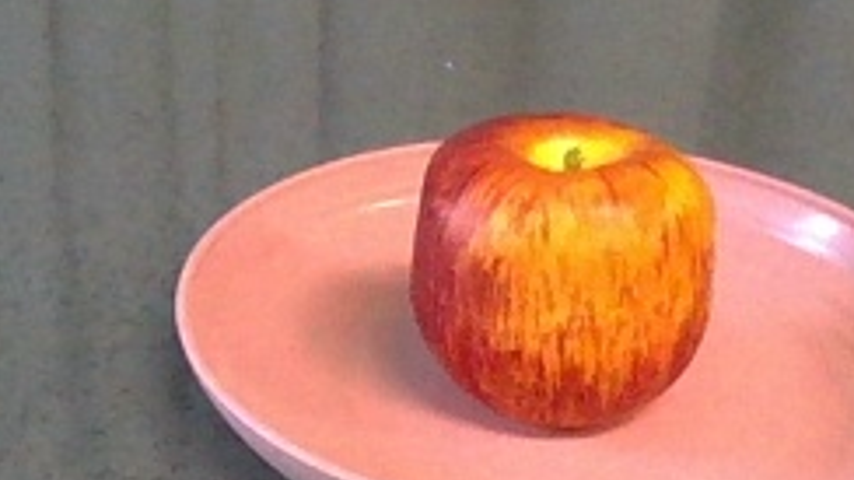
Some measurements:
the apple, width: Somewhere near 65 mm.
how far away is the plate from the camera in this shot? Maybe 329 mm.
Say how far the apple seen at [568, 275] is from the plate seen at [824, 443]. Straight line: 82 mm.
